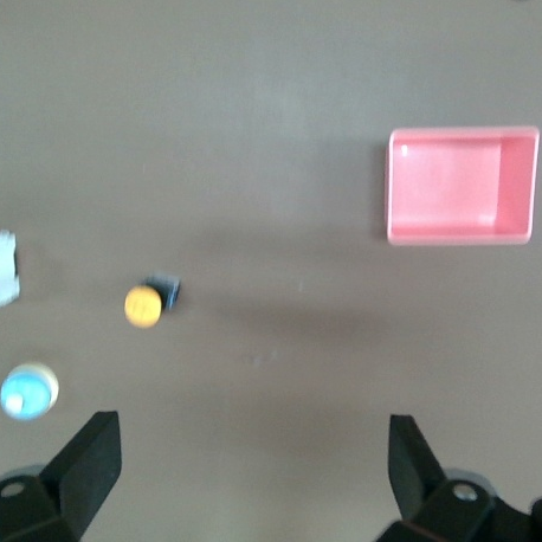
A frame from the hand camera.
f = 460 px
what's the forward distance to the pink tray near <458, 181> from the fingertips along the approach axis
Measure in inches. about 14.2 in
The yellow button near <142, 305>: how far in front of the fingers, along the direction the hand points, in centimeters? about 31.3 cm
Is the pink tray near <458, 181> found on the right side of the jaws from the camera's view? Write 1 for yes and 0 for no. 1
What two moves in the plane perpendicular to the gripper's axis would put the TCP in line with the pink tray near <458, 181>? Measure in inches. right: 8.0 in, up: 4.2 in
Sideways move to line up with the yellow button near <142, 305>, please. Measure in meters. left: 0.139 m
